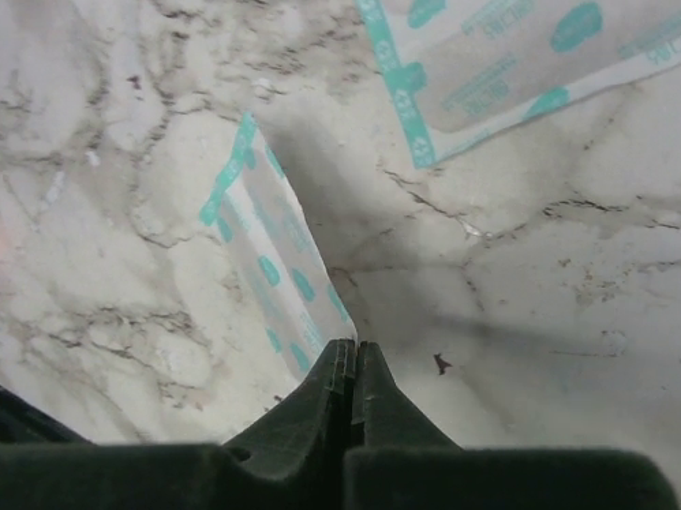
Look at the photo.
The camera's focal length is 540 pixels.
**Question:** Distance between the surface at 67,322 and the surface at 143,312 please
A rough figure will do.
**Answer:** 70 millimetres

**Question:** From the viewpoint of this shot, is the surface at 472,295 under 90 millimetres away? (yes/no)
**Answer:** No

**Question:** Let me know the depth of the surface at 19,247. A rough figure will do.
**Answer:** 298 millimetres

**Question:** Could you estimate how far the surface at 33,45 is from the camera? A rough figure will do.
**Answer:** 238 millimetres

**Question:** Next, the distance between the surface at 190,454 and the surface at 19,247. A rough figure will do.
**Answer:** 310 millimetres

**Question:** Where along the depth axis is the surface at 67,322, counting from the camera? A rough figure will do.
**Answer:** 294 millimetres

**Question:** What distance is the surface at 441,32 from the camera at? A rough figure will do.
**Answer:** 140 millimetres

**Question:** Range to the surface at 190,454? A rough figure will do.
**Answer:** 34 millimetres

